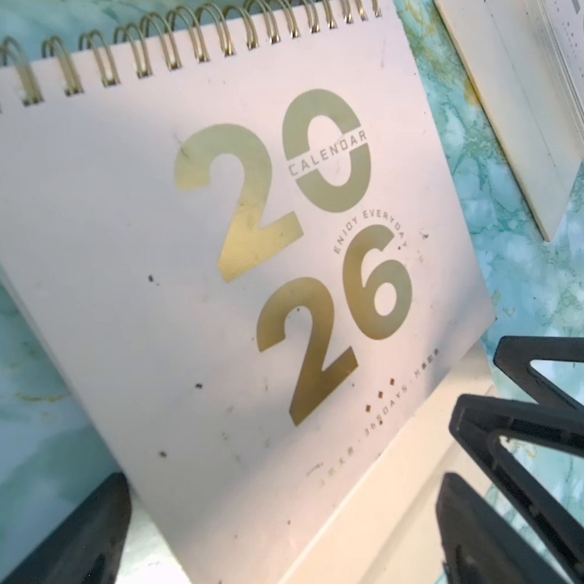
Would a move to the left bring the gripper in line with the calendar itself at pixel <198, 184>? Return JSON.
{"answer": true}
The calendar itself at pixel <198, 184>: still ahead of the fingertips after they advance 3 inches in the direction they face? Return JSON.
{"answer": false}
